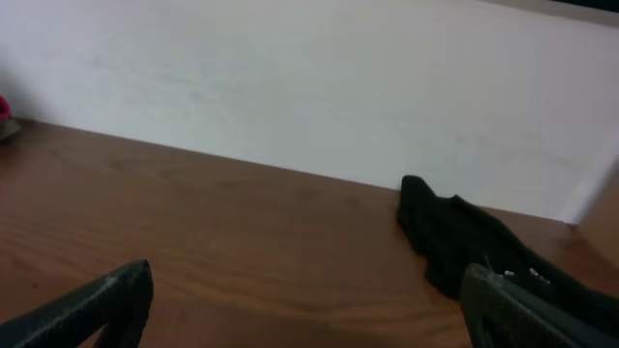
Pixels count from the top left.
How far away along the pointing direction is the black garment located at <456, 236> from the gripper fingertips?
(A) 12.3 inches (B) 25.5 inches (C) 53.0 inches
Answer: (A)
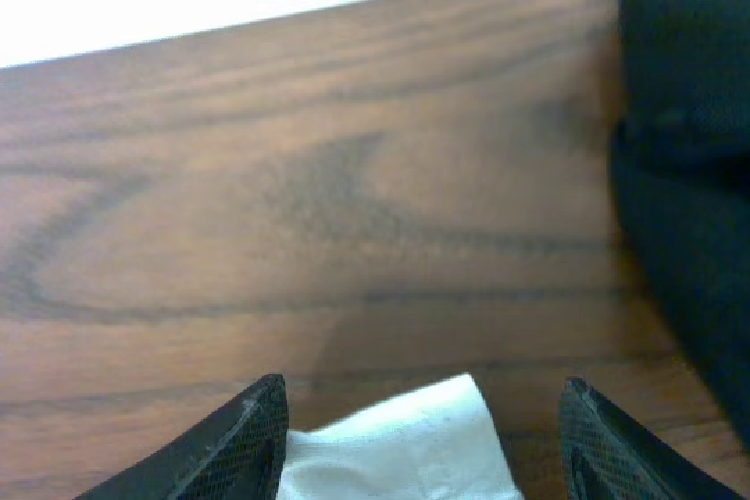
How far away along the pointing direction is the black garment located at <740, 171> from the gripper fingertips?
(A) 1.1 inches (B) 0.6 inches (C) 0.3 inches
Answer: (A)
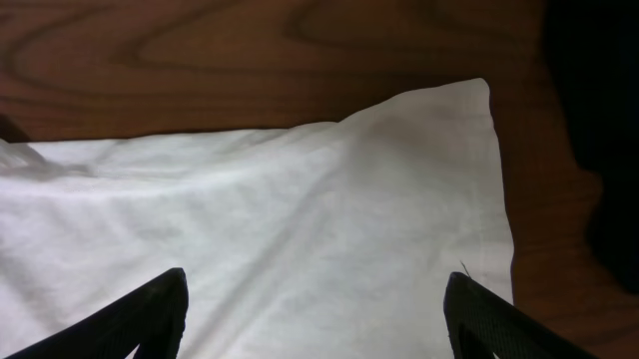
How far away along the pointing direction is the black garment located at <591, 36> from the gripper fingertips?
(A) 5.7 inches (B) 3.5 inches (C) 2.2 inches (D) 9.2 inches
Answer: (A)
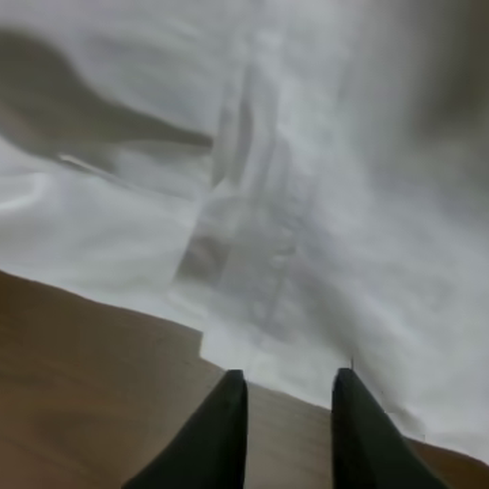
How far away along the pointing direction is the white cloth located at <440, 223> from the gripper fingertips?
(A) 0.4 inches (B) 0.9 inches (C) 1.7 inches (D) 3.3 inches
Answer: (D)
